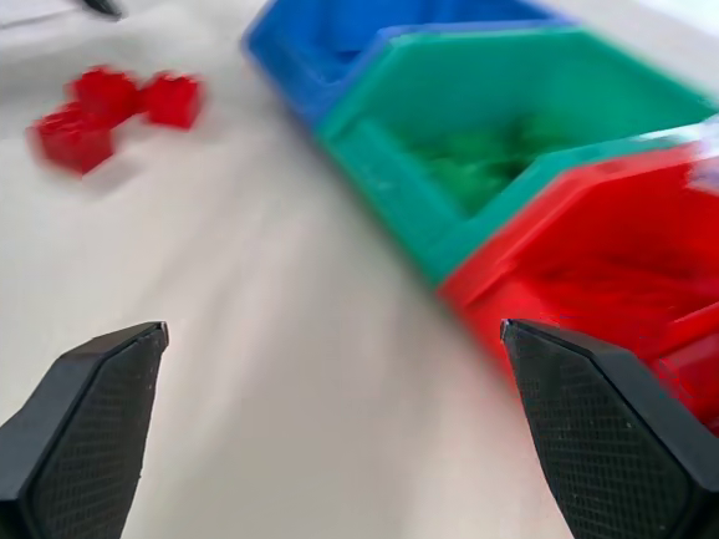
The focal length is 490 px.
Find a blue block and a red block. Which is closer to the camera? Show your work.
Blue block: at (319, 36), depth ≈ 34.6 cm
Red block: at (173, 96), depth ≈ 29.4 cm
Comparison: 29.4 < 34.6
Closer to the camera: red block
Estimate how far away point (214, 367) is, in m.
0.207
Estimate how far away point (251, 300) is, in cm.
23.4
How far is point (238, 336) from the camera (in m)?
0.219
